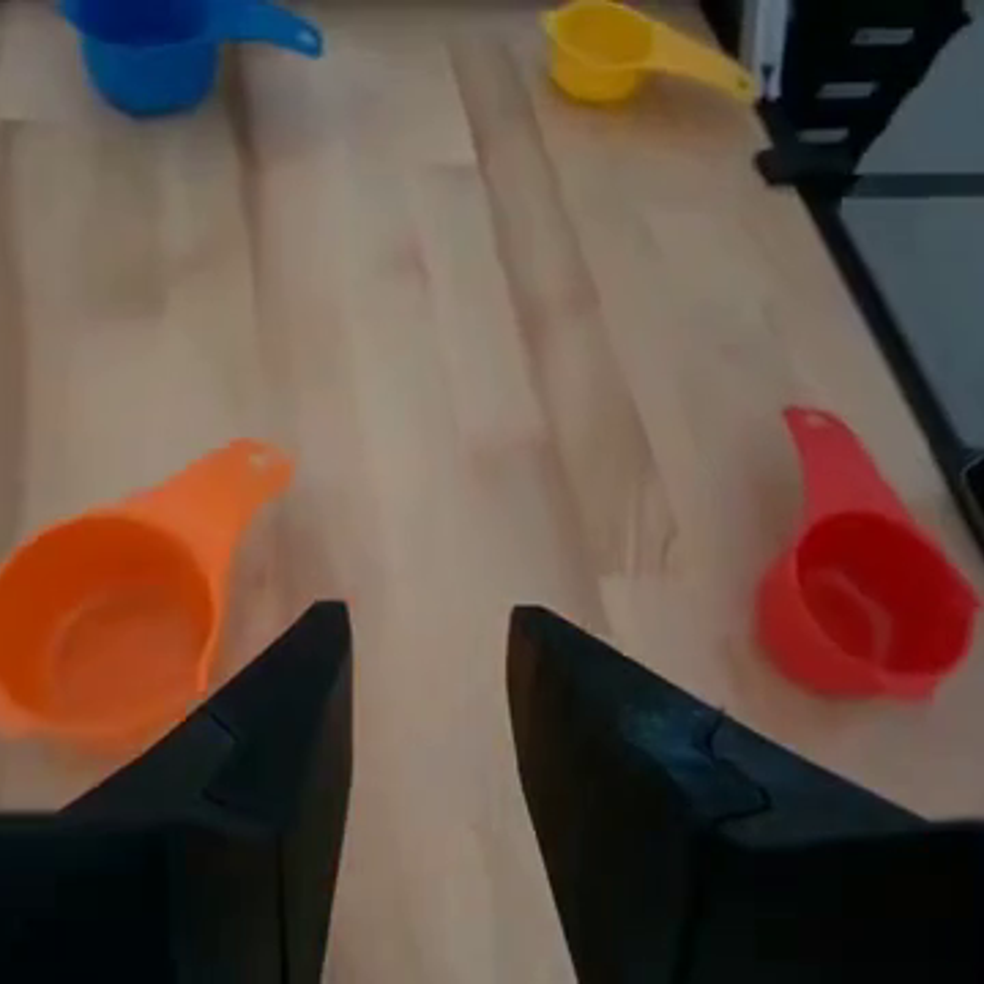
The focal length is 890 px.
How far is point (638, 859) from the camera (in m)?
0.072
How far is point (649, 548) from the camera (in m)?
0.408
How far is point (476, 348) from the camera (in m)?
0.455
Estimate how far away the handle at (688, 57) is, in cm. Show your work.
True size: about 6.9 cm
Edge pixels: (652, 45), (753, 79)
Apparent size = sqrt((753 - 652)^2 + (79 - 45)^2) = 107 px
Depth = focal length * true size / apparent size = 890 * 6.9 / 107 = 57.4 cm
